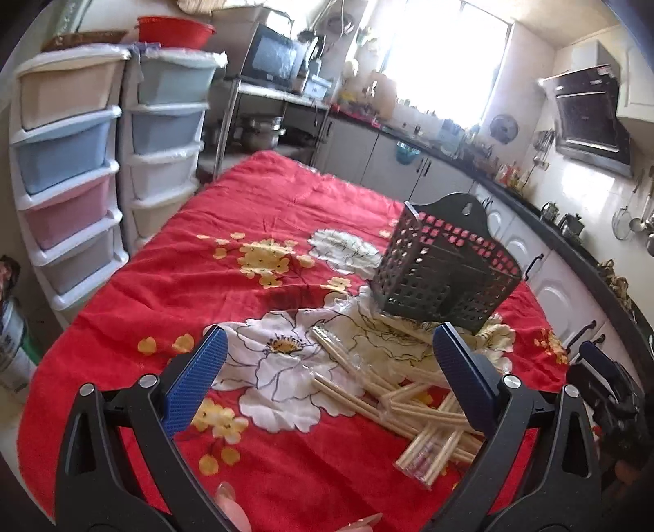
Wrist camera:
The dark perforated utensil holder at 446,274 sits 25.9 cm from the camera.
Measured from the camera, the closer of the surface at 160,310 and the red flowered tablecloth at 254,229 is the surface at 160,310.
The surface at 310,90 is at a depth of 139.8 cm.
The depth of the surface at 287,75 is 95.1 cm.
Seen from the camera, the surface at 237,333 lies at a depth of 19.9 cm.
The dark perforated utensil holder at 446,274 lies at a distance from the red flowered tablecloth at 254,229 of about 25.9 cm.
Seen from the camera, the surface at 421,69 lies at a depth of 182.1 cm.
